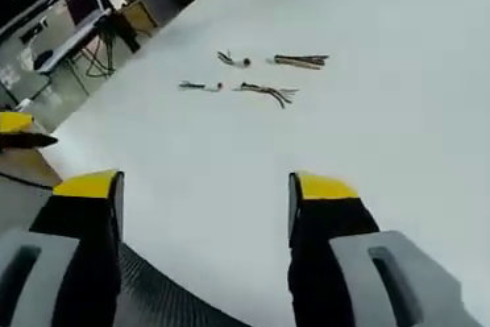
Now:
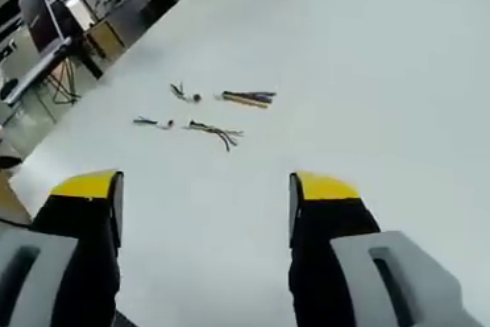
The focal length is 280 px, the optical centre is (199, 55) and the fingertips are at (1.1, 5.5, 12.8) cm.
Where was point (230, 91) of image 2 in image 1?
[281, 55]
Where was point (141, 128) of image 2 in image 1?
[186, 92]
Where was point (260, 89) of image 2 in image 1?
[311, 53]
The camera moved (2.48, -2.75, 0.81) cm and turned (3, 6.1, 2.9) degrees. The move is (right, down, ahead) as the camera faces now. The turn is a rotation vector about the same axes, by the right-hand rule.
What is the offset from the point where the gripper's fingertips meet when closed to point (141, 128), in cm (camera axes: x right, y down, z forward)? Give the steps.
In image 1: (186, 92)
Lens distortion: too large to triangulate
Estimated depth ≈ 37.6 cm
Right of the camera ≈ -8.0 cm
Down from the camera ≈ 10.2 cm
Offset = (right, down, depth) − fingertips = (-8.0, 10.2, 37.6) − (1.1, 5.5, 12.8) = (-9.1, 4.7, 24.8) cm
Is that point where the fingertips would close? no
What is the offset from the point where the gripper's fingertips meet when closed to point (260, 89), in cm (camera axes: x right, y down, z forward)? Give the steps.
In image 1: (311, 53)
Lens distortion: small
Corrected for the turn = (311, 53) rotated by (-3, -6.1, -2.9) degrees = (278, 63)
Parallax in y = 63 − 89 = -26 px
Pixels from centre = 63 − 55 = 8 px
Depth = (focal length × move down − pixels from centre × move ahead) ÷ parallax = (280 × (-2.75) − 8 × 0.81) ÷ (-26) = (-770 − 6.48) ÷ (-26) = -776.48 ÷ (-26) = 29.9 cm
Right of the camera = (x − centre x) × depth ÷ focal length = (260 − 199) × 29.9 ÷ 280 = 6.5 cm
Down from the camera = (y − centre y) × depth ÷ focal length = (89 − 55) × 29.9 ÷ 280 = 3.6 cm
Offset = (right, down, depth) − fingertips = (6.5, 3.6, 29.9) − (1.1, 5.5, 12.8) = (5.4, -1.9, 17.1) cm
Is that point where the fingertips would close? no
